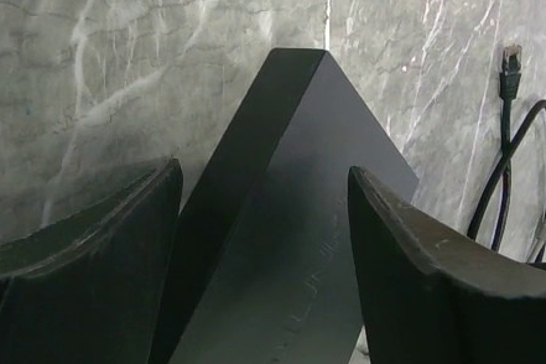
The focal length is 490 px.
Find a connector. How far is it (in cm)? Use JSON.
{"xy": [511, 56], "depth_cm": 36.7}
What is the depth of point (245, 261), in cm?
14.6
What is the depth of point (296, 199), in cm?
16.0
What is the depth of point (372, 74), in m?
0.235
